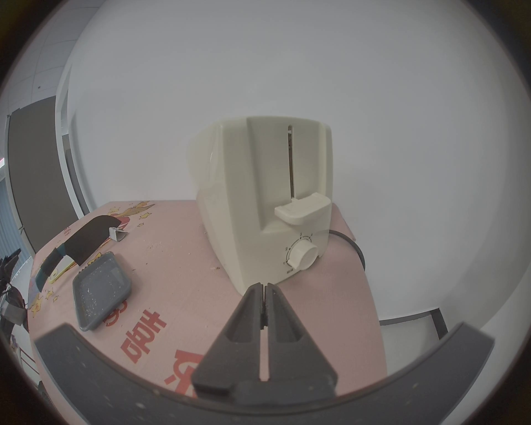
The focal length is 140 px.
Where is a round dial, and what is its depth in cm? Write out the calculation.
Position in the image: (303, 254)
Edges: (292, 267), (311, 243)
Apparent span = √((311 - 292)² + (267 - 243)²) = 31 px
Real span ≈ 2.9 cm
Depth = focal length · real span / apparent span = 140 · 2.9 / 31 = 13.1 cm
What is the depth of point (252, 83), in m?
0.24
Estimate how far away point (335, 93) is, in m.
0.22
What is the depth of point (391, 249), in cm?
33.0
